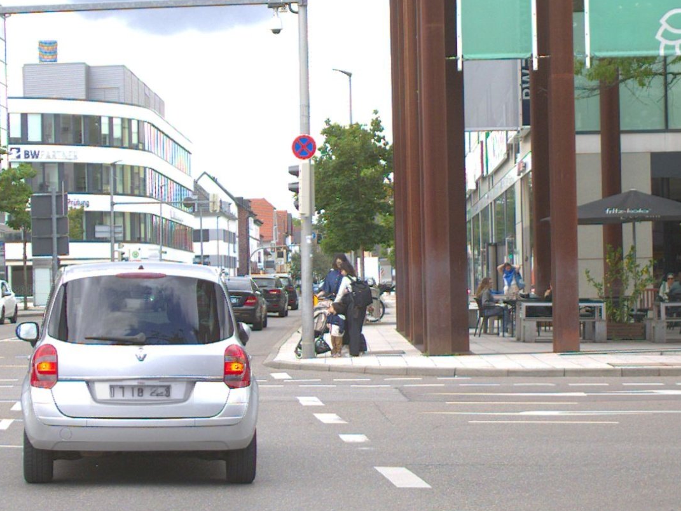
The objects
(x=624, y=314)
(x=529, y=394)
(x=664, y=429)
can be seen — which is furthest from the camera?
(x=624, y=314)

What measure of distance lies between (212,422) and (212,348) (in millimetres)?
494

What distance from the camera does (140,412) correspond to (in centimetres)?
1448

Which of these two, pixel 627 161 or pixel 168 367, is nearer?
pixel 168 367

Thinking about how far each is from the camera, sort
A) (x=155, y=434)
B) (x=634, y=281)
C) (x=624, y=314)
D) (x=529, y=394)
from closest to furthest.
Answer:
(x=155, y=434) → (x=529, y=394) → (x=624, y=314) → (x=634, y=281)

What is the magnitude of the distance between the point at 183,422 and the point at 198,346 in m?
0.51

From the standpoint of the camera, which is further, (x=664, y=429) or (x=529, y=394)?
(x=529, y=394)

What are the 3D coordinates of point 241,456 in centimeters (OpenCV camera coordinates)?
(-69, 138, 1509)

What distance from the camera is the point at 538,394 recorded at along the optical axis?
25.8m

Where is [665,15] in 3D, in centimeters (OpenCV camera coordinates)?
(511, -375, 3458)

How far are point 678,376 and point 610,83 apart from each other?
42.4 feet

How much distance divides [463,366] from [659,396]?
536cm

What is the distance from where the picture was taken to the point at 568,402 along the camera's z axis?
81.2 ft

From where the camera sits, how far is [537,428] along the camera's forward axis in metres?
20.8

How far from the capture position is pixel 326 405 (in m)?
24.0

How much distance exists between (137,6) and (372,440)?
56.4ft

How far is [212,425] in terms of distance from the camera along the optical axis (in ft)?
47.7

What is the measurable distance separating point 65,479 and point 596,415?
895cm

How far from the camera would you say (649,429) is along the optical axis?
2066 centimetres

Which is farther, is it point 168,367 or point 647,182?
point 647,182

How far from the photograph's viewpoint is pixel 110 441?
47.6 ft

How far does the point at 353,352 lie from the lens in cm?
3515

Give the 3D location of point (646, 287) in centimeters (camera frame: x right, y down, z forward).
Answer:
(720, 76, 5149)
